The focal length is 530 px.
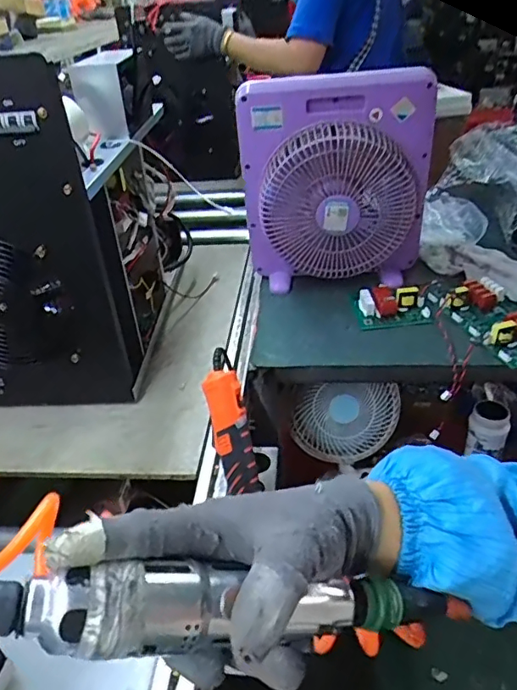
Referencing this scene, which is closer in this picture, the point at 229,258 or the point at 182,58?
the point at 229,258

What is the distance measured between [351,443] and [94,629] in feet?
2.54

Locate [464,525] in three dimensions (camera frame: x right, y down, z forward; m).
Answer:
(0.124, 0.108, 0.318)

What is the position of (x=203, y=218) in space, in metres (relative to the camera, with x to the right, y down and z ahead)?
(-0.130, -0.300, 1.259)

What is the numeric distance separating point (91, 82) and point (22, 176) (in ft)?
0.86

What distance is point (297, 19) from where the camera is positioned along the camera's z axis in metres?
1.23

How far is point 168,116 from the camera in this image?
1498 mm

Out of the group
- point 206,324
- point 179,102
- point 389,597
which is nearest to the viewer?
point 389,597

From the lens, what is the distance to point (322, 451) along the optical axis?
968 millimetres

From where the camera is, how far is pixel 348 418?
92.7 cm

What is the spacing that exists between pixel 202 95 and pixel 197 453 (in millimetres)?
1022

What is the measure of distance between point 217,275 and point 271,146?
1.099 feet

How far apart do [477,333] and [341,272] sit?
0.816ft

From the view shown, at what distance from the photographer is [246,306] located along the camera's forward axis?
100.1 centimetres

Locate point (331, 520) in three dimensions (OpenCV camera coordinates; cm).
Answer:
(3.8, 9.2, 27.8)

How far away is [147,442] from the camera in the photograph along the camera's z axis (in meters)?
0.74

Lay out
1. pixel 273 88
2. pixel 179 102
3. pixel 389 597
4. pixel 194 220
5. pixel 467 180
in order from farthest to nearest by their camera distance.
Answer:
pixel 179 102 > pixel 194 220 > pixel 467 180 > pixel 273 88 > pixel 389 597

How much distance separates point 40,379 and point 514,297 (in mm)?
751

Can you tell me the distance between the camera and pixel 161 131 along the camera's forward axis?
1529 millimetres

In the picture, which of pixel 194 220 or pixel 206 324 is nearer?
pixel 206 324

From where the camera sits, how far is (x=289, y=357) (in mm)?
811

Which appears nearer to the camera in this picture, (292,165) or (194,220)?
(292,165)

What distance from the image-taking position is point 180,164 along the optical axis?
5.104 feet
